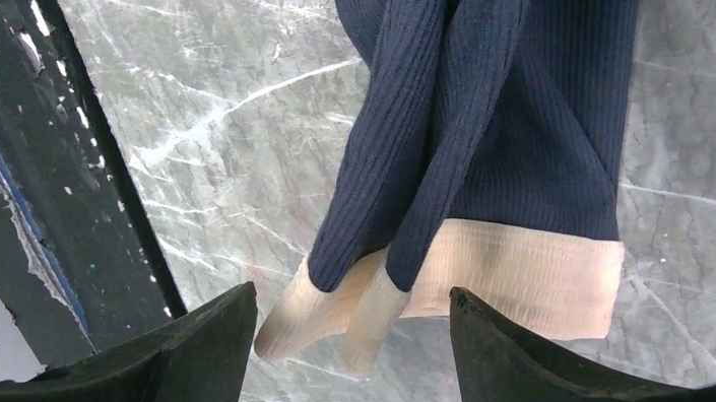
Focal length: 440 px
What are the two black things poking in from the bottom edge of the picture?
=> They are the fingers of a gripper.
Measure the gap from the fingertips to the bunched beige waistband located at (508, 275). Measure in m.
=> 0.057 m
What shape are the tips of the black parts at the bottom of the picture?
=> The tips are rounded.
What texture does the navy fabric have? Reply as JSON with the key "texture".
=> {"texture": "ribbed"}
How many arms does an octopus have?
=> Eight arms
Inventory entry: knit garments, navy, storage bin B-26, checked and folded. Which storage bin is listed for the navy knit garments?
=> Bin B-26
